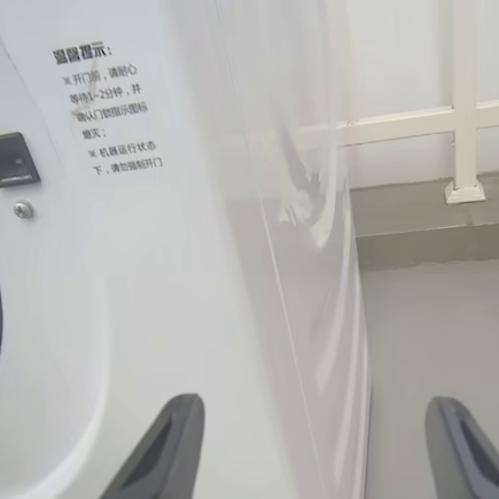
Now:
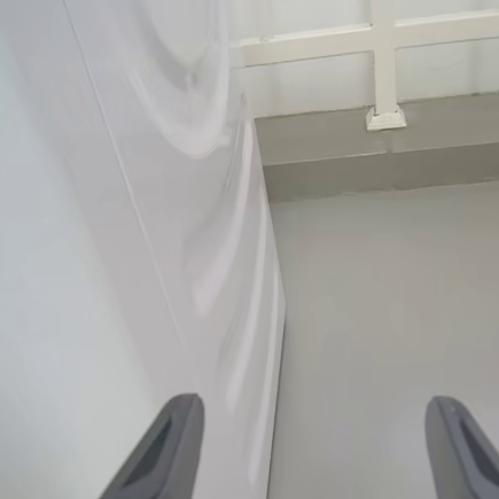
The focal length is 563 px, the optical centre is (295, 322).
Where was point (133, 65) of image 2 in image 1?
[282, 187]
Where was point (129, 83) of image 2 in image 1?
[280, 203]
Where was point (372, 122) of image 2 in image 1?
[451, 195]
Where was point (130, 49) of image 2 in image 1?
[281, 175]
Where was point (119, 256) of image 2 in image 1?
[274, 353]
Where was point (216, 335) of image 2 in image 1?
[328, 412]
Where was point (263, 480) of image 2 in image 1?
out of view
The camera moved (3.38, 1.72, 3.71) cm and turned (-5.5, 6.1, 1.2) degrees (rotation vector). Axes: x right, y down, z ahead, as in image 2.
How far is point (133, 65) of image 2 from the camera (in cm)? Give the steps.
Match in image 1: (282, 187)
Lens distortion: small
With the camera's turn undone = (282, 187) rotated by (5.5, -6.1, -1.2) degrees = (217, 128)
Disparity in x = 217 − 133 = 84 px
Pixels from centre = 217 − 295 = -78 px
Depth = (focal length × move right − pixels from centre × move ahead) ÷ disparity = (563 × 3.38 − (-78) × 3.71) ÷ 84 = (1902.94 − (-289.38)) ÷ 84 = 2192.32 ÷ 84 = 26.1 cm
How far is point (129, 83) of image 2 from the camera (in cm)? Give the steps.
Match in image 1: (280, 203)
Lens distortion: small
With the camera's turn undone = (280, 203) rotated by (5.5, -6.1, -1.2) degrees = (215, 145)
Disparity in x = 215 − 129 = 86 px
Pixels from centre = 215 − 295 = -80 px
Depth = (focal length × move right − pixels from centre × move ahead) ÷ disparity = (563 × 3.38 − (-80) × 3.71) ÷ 86 = (1902.94 − (-296.8)) ÷ 86 = 2199.74 ÷ 86 = 25.6 cm
